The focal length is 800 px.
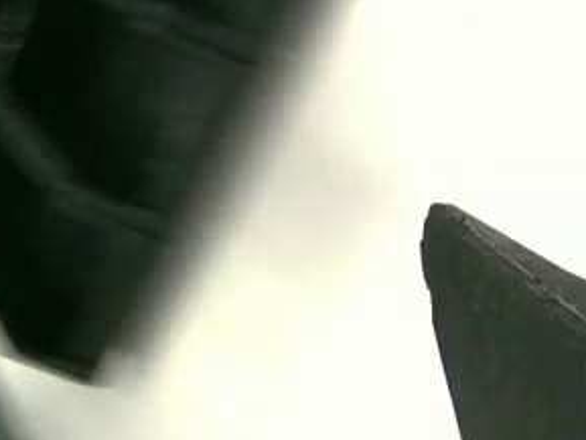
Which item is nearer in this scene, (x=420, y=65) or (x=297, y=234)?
(x=420, y=65)

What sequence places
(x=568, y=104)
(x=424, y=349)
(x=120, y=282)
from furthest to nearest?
(x=120, y=282) → (x=424, y=349) → (x=568, y=104)

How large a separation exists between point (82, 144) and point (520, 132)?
30.5 centimetres

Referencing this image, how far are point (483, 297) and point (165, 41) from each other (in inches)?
13.80

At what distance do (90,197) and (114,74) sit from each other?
0.101 metres

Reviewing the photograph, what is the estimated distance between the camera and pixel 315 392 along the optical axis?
1.399 feet

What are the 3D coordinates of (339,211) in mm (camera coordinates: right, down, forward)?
(23, -5, 419)

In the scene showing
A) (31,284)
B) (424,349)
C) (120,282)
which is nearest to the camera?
(424,349)

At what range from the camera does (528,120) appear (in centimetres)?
35.9

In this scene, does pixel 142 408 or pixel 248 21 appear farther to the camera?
pixel 142 408

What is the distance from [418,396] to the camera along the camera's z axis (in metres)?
0.391

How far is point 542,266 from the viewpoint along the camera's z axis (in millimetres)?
115

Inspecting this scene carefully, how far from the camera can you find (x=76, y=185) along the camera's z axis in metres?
0.476

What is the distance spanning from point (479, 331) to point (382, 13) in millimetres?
311

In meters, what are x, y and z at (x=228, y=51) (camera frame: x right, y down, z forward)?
(-0.038, -0.098, 0.455)

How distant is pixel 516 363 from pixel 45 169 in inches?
16.32

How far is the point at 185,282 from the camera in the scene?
486mm

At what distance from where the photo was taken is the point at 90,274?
1.628 ft

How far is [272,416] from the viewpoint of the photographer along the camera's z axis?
444mm

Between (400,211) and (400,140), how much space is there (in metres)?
0.035

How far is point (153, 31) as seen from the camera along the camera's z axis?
1.409 feet

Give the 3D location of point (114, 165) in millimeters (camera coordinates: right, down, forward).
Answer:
(-107, -33, 470)
